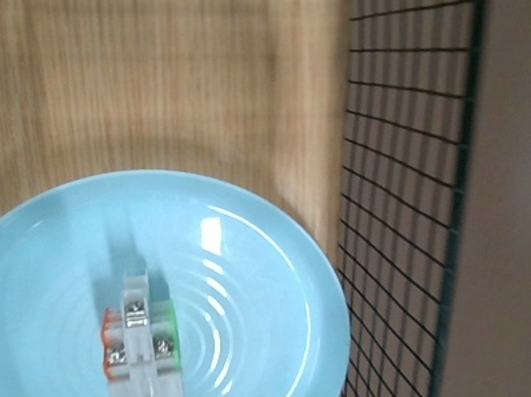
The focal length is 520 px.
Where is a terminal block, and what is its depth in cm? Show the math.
Pixel: (139, 336)
Edge pixels: (105, 370), (180, 363)
Apparent size = √((180 - 105)² + (370 - 363)²) = 75 px
Real size ≈ 3.2 cm
Distance from the camera = focal length · real size / apparent size = 520 · 3.2 / 75 = 22.2 cm
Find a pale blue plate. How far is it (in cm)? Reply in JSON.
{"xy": [12, 355], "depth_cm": 23.0}
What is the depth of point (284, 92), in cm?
22.4
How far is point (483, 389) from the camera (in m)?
0.53
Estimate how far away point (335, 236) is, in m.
0.25
